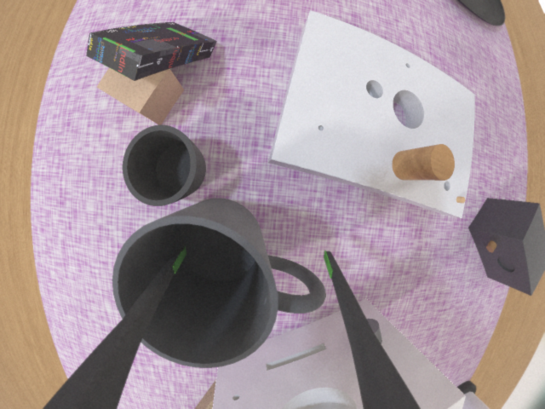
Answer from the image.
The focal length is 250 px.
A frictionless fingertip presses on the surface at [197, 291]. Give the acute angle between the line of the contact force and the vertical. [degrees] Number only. 90
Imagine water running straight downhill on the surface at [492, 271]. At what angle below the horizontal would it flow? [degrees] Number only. 90
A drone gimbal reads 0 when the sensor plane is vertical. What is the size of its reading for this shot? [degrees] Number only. 83
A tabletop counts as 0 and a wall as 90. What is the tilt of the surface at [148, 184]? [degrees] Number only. 87
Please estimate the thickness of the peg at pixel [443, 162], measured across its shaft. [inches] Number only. 1.0
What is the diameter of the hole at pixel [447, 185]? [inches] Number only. 0.4
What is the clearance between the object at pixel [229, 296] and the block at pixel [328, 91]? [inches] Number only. 1.6
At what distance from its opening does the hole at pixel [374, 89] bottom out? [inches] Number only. 0.8
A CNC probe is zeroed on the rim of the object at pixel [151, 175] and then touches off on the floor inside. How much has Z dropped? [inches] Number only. 1.9
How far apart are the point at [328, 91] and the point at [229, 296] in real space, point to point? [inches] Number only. 6.7
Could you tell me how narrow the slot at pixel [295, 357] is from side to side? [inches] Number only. 0.4
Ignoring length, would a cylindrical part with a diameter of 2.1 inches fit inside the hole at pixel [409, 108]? No.
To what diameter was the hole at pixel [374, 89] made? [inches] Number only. 0.6
